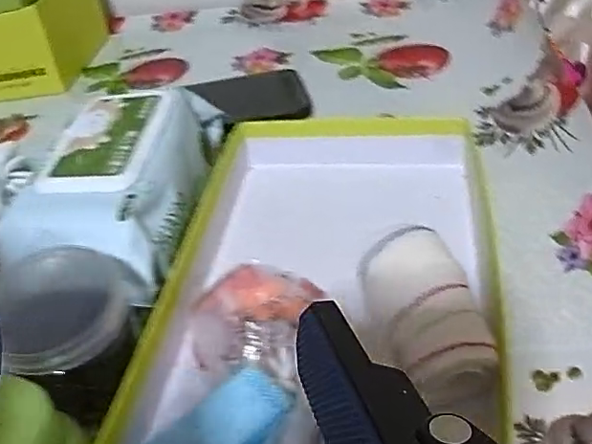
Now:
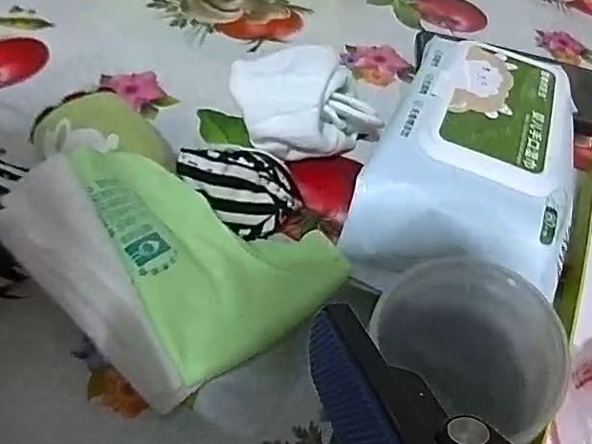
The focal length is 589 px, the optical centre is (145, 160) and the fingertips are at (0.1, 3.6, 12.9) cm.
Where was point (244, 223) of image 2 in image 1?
out of view
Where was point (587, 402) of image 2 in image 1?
[203, 321]
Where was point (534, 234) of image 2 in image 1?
[114, 217]
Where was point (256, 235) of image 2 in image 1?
out of view
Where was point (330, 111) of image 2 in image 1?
[11, 187]
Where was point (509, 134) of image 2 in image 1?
[103, 155]
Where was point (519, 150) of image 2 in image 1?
[107, 163]
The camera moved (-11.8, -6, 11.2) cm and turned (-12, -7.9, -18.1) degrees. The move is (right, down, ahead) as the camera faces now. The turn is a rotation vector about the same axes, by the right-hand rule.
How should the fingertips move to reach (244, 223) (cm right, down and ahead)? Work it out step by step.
Match in image 1: out of view, so can't triangulate
Depth ≈ 25.3 cm
Right of the camera = (x − centre x) × depth ÷ focal length = (244 − 145) × 25.3 ÷ 589 = 4.3 cm
Down from the camera = (y − centre y) × depth ÷ focal length = (223 − 160) × 25.3 ÷ 589 = 2.7 cm
From the fingertips = (right, down, depth) − fingertips = (4.3, 2.7, 25.3) − (0.1, 3.6, 12.9) = (4.2, -0.9, 12.4) cm
Between the fingers? no
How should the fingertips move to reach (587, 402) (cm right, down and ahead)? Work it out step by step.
Match in image 1: (203, 321)
Lens distortion: too large to triangulate
Depth ≈ 16.0 cm
Right of the camera ≈ 16.5 cm
Down from the camera ≈ 9.0 cm
From the fingertips = (right, down, depth) − fingertips = (16.5, 9.0, 16.0) − (0.1, 3.6, 12.9) = (16.4, 5.4, 3.1) cm
Between the fingers? no
